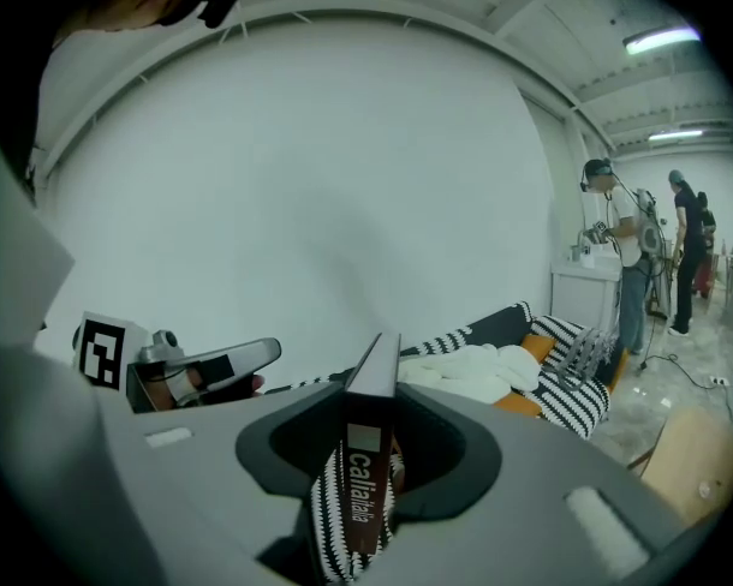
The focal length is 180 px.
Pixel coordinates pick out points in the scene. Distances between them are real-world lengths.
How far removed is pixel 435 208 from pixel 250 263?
0.812 m

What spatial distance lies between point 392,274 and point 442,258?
0.845 feet

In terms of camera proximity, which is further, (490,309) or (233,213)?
(490,309)

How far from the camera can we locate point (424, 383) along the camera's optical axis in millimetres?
637

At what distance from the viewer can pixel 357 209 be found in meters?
0.687

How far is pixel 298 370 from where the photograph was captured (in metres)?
0.723

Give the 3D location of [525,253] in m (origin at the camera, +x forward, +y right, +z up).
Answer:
(0.904, 0.996, 0.251)

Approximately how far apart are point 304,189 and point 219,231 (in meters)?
0.376

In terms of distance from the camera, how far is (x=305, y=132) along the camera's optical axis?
1.960 ft

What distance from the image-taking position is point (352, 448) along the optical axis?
0.296 feet

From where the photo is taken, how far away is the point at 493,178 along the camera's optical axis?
790 millimetres

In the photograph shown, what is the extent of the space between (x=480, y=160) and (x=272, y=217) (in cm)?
107.6

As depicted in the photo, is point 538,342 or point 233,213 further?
point 538,342

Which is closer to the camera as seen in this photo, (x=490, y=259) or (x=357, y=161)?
(x=357, y=161)

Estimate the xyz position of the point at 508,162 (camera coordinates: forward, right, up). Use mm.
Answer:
(799, 870, 815)

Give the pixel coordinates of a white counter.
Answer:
(585, 298)

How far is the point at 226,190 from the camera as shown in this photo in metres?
0.572

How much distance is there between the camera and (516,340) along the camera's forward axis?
32.21 inches
